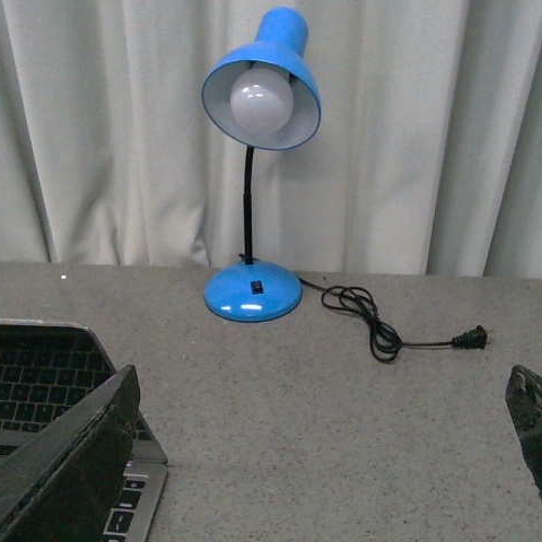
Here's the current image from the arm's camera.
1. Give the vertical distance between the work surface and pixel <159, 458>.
1.5 centimeters
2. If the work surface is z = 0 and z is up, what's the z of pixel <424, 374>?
0.0 centimeters
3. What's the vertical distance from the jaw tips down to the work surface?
28.3 centimeters
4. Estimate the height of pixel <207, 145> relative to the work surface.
19.0 centimeters
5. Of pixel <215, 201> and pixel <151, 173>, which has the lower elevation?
Pixel <215, 201>
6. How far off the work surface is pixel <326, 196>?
12.1 centimeters
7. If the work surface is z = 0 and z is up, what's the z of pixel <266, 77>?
30.1 centimeters
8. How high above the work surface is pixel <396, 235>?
6.0 centimeters
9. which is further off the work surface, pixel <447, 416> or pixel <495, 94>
Pixel <495, 94>
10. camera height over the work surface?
35.4 centimeters
